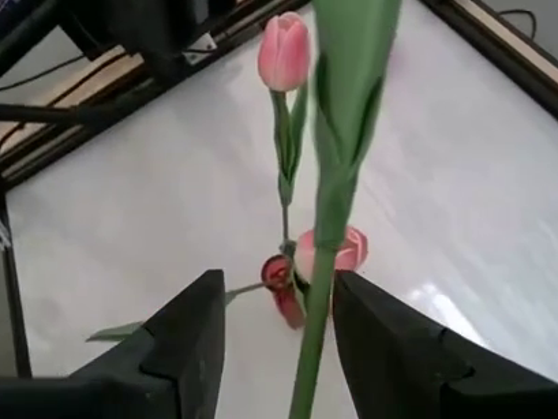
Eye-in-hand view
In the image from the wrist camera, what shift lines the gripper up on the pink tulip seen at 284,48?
Right 1.8 cm / up 5.6 cm
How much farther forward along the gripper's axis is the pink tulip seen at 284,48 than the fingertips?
18.6 cm
